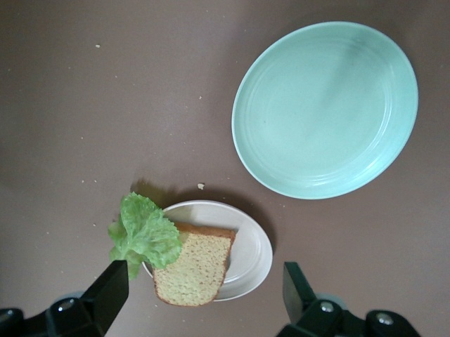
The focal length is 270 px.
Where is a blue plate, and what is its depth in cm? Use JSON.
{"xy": [325, 107], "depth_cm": 30.9}
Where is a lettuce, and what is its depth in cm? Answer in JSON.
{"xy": [144, 235], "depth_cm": 36.6}
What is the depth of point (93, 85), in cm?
32.3
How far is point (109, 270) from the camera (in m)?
0.13
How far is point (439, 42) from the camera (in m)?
0.28
